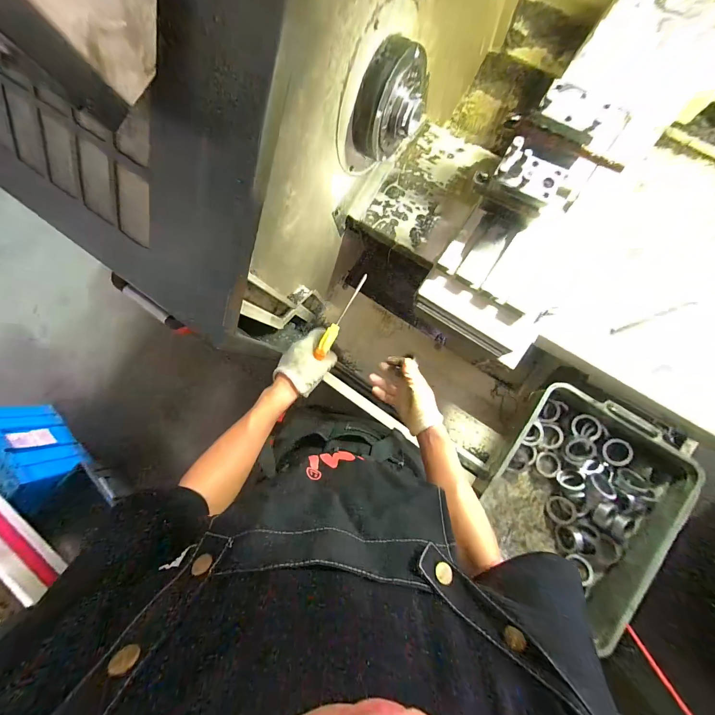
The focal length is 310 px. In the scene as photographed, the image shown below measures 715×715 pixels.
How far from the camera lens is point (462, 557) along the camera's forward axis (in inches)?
17.18

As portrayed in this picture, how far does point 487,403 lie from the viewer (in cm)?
81.5

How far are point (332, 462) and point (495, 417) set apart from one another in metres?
0.562

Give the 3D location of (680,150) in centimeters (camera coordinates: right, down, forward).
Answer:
(79.1, -50.7, 76.3)

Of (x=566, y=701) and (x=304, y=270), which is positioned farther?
(x=304, y=270)

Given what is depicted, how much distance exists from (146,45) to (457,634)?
20.57 inches

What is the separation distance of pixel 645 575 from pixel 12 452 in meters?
2.216

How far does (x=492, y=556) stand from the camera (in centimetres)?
42.3

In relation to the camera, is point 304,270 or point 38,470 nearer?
point 304,270

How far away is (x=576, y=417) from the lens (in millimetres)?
625

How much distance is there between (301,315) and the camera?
0.800m

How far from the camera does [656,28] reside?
1.750ft

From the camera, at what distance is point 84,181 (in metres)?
0.385

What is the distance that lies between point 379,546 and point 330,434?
28.7 cm

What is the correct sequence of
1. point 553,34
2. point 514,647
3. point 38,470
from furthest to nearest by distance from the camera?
1. point 38,470
2. point 553,34
3. point 514,647

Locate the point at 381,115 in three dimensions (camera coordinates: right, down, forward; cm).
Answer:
(3.8, -38.4, 49.5)

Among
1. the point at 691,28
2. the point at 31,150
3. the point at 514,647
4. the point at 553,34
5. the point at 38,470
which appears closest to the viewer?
the point at 514,647

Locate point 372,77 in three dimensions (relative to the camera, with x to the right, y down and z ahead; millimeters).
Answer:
(22, -414, 460)

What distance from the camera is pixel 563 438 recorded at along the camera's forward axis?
64.5cm

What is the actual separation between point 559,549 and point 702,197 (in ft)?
3.071

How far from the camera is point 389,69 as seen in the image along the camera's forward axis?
455mm

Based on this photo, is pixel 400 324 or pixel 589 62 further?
pixel 400 324

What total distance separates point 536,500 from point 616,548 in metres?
0.142
